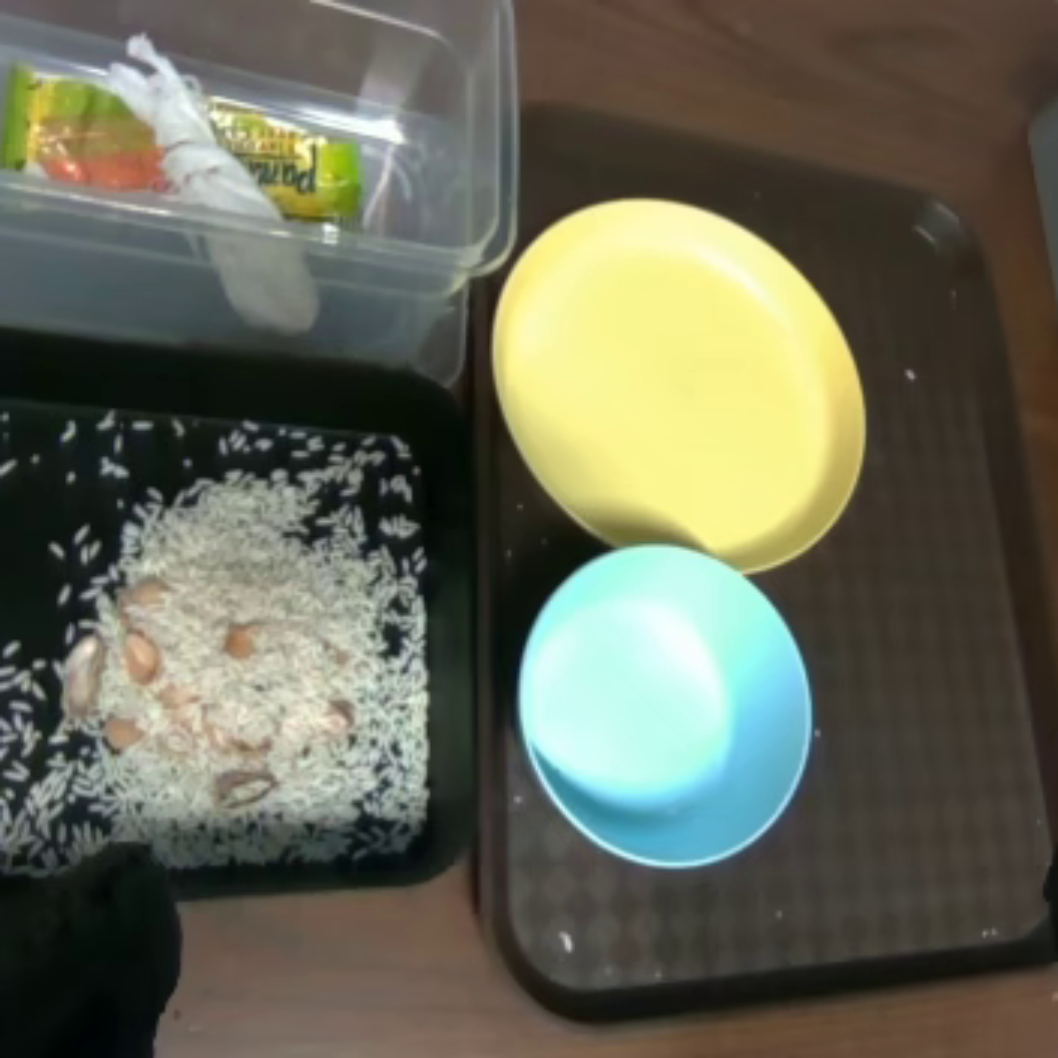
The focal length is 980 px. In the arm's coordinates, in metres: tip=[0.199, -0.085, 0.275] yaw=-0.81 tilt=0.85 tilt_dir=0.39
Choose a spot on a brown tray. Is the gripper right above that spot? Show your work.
Brown tray: at (882, 891)
Where the gripper would land: (290, 868)
Gap right in the picture ≈ 0.248 m
Gap up in the picture ≈ -0.007 m
Picture right, in the arm's axes = (cos(yaw), sin(yaw)) = (cos(-0.81), sin(-0.81)) = (0.689, -0.724)
Picture up, in the arm's axes = (-sin(yaw), cos(yaw)) = (0.724, 0.689)
Move = gap right × picture right + gap up × picture up = 0.248 × (0.689, -0.724) + (-0.007) × (0.724, 0.689) = (0.166, -0.184) m
Goal = tip + move = (0.199, -0.085) + (0.166, -0.184) = (0.365, -0.269) m
Length of the move = √(0.166² + (-0.184)²) = 0.248 m
Lined up (within 0.02 m)? 0.248 ≥ 0.02, so no
